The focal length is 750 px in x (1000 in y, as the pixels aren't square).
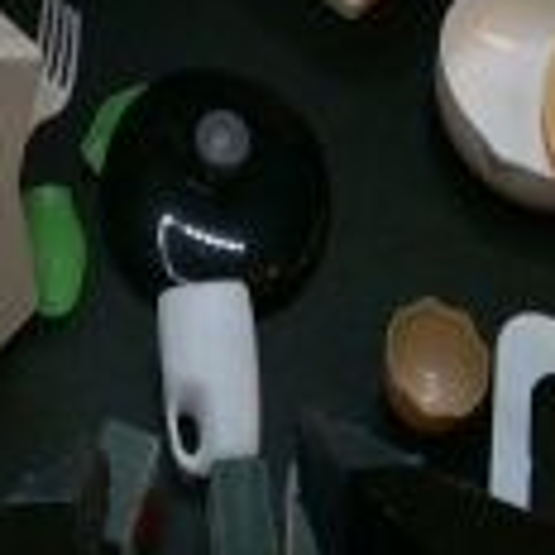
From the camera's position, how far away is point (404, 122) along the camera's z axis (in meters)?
0.425

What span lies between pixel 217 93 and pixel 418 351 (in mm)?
145

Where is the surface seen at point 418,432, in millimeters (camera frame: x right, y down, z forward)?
(59, 50, 326)

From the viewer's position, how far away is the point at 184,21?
1.452 feet

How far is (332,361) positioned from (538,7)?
21.4cm

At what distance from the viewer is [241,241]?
1.128 ft

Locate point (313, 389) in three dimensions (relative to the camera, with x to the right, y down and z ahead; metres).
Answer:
(0.015, 0.038, 0.335)

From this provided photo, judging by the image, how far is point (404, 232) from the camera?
38.7 cm

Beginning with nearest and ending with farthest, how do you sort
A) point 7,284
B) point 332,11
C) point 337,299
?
point 7,284 < point 337,299 < point 332,11

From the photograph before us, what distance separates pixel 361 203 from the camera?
39.3 cm

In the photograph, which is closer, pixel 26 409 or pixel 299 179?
pixel 26 409

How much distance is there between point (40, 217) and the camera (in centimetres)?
34.3

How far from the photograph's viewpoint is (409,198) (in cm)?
39.9

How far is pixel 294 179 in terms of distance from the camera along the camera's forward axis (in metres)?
0.367

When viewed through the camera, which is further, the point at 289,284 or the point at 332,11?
the point at 332,11

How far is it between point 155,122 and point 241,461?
0.154m

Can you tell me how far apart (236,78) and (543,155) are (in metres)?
0.167

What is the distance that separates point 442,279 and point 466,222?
34mm

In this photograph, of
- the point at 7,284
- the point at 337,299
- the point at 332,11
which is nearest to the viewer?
the point at 7,284

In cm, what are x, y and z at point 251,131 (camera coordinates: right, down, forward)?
(-1.4, -5.3, 37.4)

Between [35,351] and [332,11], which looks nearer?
[35,351]

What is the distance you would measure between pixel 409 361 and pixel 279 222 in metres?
0.077

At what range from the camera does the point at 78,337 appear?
1.075 feet
